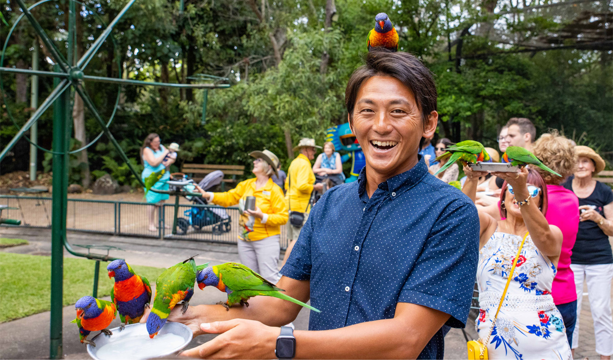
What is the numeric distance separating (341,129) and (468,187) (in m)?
9.97

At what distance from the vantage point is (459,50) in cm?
1283

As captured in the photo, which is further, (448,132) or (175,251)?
(448,132)

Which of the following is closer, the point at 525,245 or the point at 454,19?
the point at 525,245

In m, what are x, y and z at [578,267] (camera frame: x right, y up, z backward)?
(2.37, -0.76, -3.62)

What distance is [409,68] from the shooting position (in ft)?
4.12

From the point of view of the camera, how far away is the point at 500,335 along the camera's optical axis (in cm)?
229

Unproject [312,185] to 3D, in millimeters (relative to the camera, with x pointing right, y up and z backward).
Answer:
(85, -78, -6258)

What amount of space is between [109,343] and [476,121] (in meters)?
14.3

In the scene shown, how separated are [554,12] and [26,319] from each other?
14.2m

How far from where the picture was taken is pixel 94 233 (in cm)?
830

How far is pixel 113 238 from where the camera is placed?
8.16m

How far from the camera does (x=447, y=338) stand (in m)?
4.14

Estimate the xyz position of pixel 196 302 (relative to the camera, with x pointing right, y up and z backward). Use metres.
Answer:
(-1.34, -1.49, -5.08)

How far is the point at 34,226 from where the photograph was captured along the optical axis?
8477mm

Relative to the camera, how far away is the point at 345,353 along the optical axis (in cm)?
108

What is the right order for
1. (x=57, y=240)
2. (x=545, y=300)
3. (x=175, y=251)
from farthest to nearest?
(x=175, y=251)
(x=57, y=240)
(x=545, y=300)

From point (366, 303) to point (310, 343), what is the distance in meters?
0.24

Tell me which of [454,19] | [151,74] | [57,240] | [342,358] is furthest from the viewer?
[151,74]

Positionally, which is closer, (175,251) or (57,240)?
(57,240)

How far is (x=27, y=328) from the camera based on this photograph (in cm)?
421

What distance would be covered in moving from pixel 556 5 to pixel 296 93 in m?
8.07

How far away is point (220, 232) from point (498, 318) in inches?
247
